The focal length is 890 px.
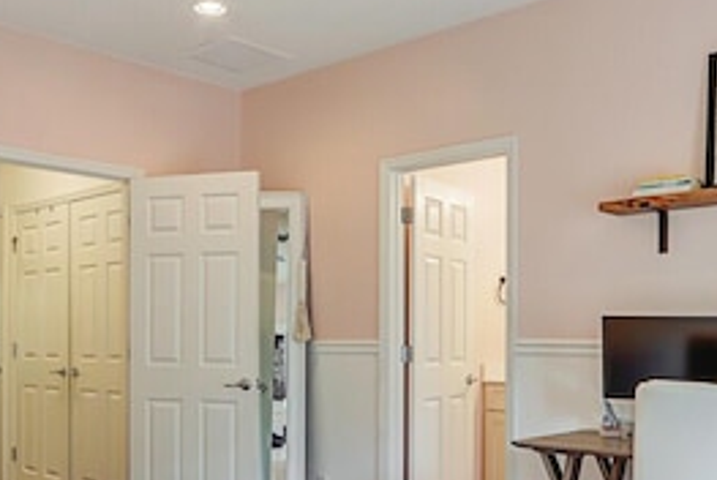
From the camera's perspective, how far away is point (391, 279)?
14.9ft

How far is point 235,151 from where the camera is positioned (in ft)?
17.5

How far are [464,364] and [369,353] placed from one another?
28.4 inches

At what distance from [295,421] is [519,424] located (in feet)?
4.23

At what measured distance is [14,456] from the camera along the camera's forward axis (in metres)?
5.92

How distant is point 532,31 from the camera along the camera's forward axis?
13.2 feet

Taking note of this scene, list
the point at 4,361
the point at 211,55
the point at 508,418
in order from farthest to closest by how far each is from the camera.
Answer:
the point at 4,361 → the point at 211,55 → the point at 508,418

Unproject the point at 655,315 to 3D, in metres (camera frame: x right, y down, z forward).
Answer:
(1.16, 0.30, 3.51)

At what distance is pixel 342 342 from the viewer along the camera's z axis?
4703mm

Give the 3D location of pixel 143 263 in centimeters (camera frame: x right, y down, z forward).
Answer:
(-115, 13, 477)

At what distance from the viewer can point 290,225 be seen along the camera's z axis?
4856 mm

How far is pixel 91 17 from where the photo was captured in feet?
13.7

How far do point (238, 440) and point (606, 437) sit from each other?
6.35 ft

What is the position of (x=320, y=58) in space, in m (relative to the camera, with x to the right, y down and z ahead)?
(-0.20, -0.95, 4.77)

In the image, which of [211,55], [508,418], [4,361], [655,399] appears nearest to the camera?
[655,399]

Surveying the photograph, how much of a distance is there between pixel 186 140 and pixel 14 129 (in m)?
1.02

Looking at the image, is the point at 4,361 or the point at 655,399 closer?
the point at 655,399

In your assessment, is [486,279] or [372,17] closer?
[372,17]

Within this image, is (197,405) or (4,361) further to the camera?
(4,361)

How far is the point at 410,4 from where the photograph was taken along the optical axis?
4028 mm

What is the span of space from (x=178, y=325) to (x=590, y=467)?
2.20 meters

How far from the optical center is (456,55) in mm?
4318

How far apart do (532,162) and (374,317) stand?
1.17 m
